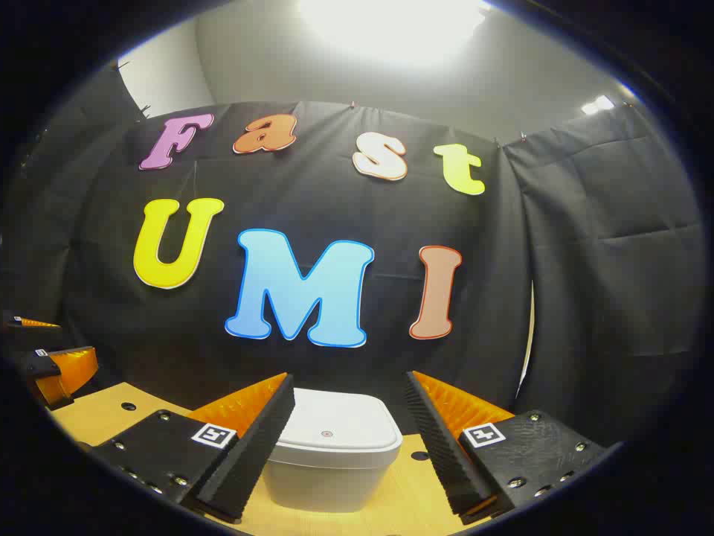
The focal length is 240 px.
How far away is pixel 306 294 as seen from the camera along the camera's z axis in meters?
0.539

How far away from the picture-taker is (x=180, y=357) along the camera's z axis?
0.464 meters

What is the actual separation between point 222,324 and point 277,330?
0.142 metres

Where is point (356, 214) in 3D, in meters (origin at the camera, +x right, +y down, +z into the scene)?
(0.000, -0.165, 0.625)

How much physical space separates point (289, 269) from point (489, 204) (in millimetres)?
723

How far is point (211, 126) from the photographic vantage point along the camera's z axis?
595 mm

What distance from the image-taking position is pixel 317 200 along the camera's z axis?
0.607 m

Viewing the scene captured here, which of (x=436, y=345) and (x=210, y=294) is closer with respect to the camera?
(x=210, y=294)

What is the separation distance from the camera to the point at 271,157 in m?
0.615

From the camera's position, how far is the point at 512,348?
59.7 centimetres

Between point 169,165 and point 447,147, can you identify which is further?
point 447,147

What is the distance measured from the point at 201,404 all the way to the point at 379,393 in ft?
1.735

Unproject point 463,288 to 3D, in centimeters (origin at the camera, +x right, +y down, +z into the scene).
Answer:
(32.6, 6.9, 67.2)

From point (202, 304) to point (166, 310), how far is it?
12.4cm

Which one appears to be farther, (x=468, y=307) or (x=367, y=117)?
(x=367, y=117)

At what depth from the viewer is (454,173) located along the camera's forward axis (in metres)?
0.751

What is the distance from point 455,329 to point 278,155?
799mm

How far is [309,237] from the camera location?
576mm

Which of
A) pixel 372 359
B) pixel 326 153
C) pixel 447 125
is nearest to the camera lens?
pixel 372 359

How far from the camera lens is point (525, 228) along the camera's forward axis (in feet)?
2.207

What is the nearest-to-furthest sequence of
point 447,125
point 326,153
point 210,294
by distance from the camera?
point 210,294
point 326,153
point 447,125

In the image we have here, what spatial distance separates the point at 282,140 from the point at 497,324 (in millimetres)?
959

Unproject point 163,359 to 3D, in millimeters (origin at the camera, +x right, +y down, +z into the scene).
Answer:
(-539, 287, 451)
